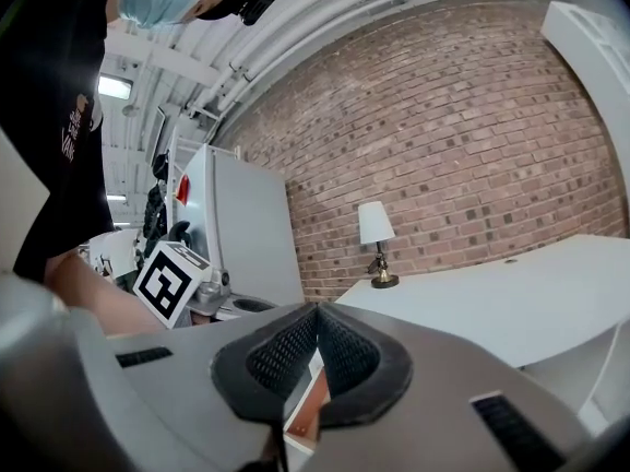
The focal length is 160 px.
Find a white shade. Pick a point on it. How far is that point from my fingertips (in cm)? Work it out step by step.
Where the fingertips would meet: at (304, 296), depth ≈ 10.7 cm
White shade: at (375, 225), depth ≈ 70.1 cm
Forward = object depth − fingertip depth = 70.1 − 10.7 = 59.4 cm
Right of the fingertips ≈ 27.3 cm
Down from the fingertips ≈ -2.7 cm
Distance = √(forward² + right² + down²) = √(59.4² + 27.3² + (-2.7)²) = 65.4 cm
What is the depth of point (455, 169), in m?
0.632
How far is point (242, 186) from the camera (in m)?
0.828
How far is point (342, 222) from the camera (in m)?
0.967
